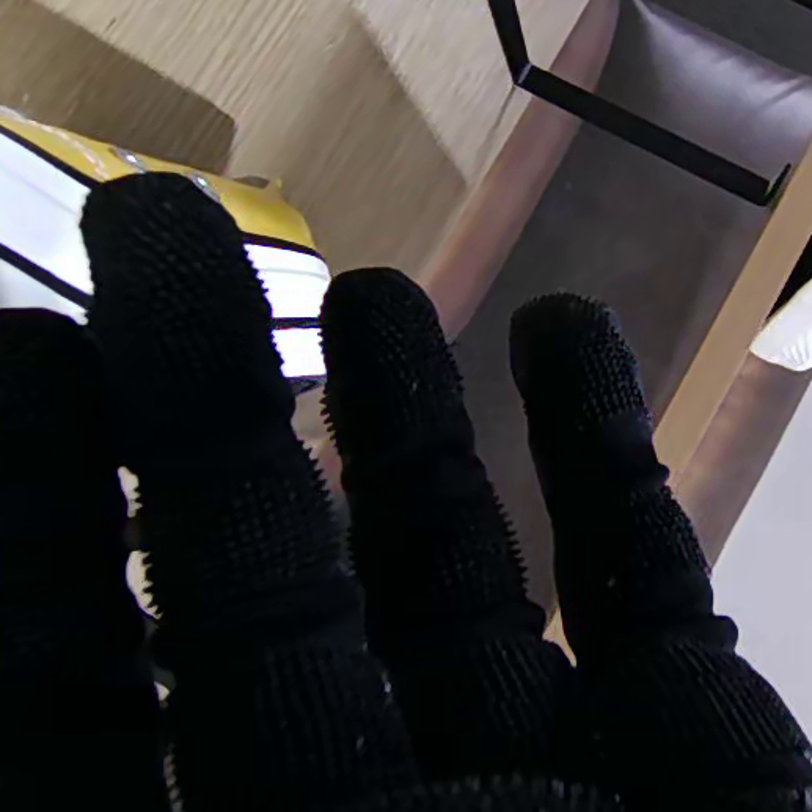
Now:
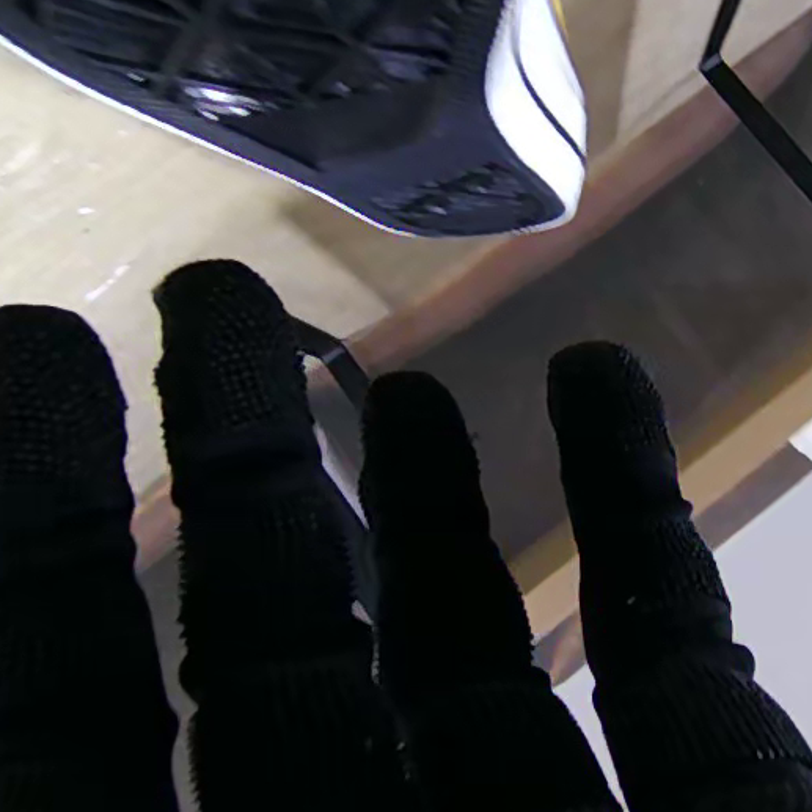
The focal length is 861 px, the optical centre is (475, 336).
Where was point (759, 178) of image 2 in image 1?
[623, 156]
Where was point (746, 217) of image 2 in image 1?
[626, 199]
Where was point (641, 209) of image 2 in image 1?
[525, 234]
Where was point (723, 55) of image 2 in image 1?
[533, 61]
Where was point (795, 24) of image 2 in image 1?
out of view
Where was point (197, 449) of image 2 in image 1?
on the gripper
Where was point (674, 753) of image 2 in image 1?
on the gripper
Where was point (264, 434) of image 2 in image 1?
on the gripper
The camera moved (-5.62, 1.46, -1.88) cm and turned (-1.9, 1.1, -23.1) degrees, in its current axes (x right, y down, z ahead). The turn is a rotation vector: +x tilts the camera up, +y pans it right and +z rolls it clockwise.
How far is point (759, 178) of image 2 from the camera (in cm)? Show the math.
Same point in image 1: (623, 156)
Lens distortion: small
Without the rotation = (623, 156) rotated by (1.9, -1.1, 23.1) degrees = (672, 197)
Shift in x = 672 - 759 = -87 px
Pixels from centre = 672 - 475 = 197 px
Depth = (focal length · move right - pixels from centre · move ahead) / shift = (861 · (-5.62) - 197 · (-1.88)) / (-87) = (-4838.82 - (-370.36)) / (-87) = -4468.46 / (-87) = 51.4 cm
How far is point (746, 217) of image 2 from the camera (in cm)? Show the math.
Same point in image 1: (626, 199)
Lens distortion: small
Without the rotation = (626, 199) rotated by (1.9, -1.1, 23.1) degrees = (657, 238)
Shift in x = 657 - 746 = -89 px
Pixels from centre = 657 - 475 = 182 px
Depth = (focal length · move right - pixels from centre · move ahead) / shift = (861 · (-5.62) - 182 · (-1.88)) / (-89) = (-4838.82 - (-342.16)) / (-89) = -4496.66 / (-89) = 50.5 cm
